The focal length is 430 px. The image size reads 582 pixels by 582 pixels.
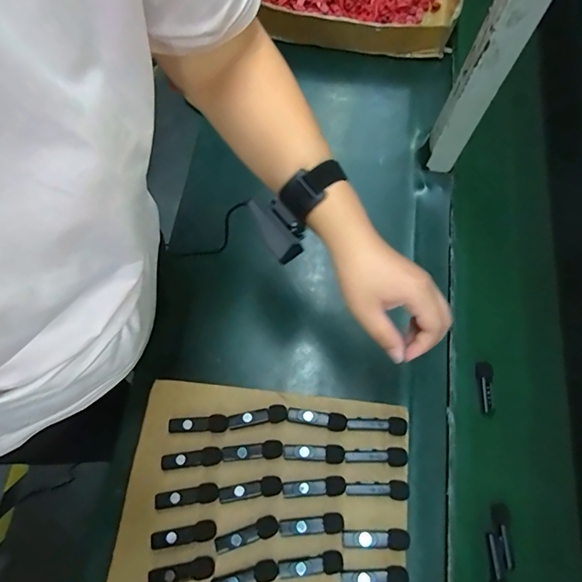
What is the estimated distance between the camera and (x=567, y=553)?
472 mm

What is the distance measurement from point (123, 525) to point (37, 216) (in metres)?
0.348

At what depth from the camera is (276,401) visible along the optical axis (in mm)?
486

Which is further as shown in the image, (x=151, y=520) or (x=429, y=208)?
(x=429, y=208)

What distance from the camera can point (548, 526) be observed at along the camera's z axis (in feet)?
1.573

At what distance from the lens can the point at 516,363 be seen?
0.568 meters

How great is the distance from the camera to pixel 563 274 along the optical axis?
2.273ft

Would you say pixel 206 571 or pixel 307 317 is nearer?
pixel 206 571

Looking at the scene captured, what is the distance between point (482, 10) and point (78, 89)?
147.5 cm

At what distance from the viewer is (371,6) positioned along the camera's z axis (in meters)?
0.764

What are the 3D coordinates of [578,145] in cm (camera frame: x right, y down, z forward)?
(51.3, -26.0, 76.7)

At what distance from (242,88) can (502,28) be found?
29.2cm

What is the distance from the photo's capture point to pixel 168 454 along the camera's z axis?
46.8cm

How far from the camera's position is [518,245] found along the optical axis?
2.079 ft

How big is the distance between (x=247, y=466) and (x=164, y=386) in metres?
0.133

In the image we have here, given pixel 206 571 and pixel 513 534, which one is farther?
pixel 513 534

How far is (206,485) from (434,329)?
286mm

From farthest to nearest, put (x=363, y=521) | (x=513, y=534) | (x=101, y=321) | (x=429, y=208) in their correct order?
(x=429, y=208) > (x=513, y=534) > (x=363, y=521) > (x=101, y=321)

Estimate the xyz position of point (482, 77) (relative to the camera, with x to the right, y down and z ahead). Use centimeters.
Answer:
(22.3, -24.8, 50.0)

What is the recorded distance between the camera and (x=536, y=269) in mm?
618

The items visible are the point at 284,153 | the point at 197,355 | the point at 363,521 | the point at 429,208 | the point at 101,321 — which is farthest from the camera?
the point at 429,208

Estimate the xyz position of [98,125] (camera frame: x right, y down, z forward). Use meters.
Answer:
(-0.111, -0.096, 0.249)

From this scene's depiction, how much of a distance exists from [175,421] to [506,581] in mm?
405
